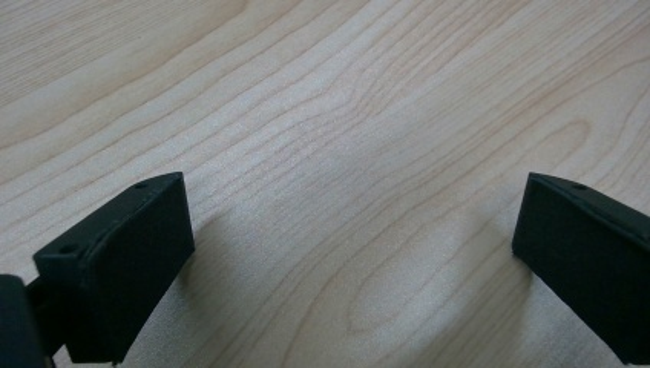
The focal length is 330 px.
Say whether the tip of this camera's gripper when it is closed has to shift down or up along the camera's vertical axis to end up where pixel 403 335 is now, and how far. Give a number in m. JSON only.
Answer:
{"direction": "down", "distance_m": 0.032}

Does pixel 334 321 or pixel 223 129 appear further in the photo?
pixel 223 129

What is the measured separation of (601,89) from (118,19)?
18.4 centimetres

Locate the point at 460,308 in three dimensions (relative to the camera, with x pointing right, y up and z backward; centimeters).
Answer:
(3.6, -3.3, -8.8)

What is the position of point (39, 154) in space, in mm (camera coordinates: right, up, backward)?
(-91, 9, -106)

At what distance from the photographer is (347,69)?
0.12 m

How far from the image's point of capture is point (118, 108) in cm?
11.3

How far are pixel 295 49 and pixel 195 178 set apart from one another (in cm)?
6.1

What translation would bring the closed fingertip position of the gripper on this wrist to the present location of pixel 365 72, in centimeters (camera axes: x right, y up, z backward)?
(0.5, 4.7, -0.7)

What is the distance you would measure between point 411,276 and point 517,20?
0.11 metres

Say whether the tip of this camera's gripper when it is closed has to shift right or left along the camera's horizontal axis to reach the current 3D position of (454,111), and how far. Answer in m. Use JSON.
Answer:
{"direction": "right", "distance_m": 0.034}

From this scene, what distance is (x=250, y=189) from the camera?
0.332 feet

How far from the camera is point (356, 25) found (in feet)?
0.42

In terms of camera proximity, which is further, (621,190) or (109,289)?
(621,190)

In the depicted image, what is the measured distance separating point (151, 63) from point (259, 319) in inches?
3.89

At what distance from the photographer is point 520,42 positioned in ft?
0.41

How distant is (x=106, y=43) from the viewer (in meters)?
0.12

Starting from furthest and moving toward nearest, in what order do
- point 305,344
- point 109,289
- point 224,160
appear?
point 224,160
point 305,344
point 109,289

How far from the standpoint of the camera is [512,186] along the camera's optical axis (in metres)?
0.10

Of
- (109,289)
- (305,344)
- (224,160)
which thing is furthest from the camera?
(224,160)

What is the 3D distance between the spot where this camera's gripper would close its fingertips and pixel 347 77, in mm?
45

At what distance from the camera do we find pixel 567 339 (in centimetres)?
8.5

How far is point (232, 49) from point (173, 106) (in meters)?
0.03

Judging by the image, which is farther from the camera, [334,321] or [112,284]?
[334,321]

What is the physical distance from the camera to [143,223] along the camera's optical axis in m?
0.07

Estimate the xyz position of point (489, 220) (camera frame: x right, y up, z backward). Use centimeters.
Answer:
(4.9, -1.1, -9.8)
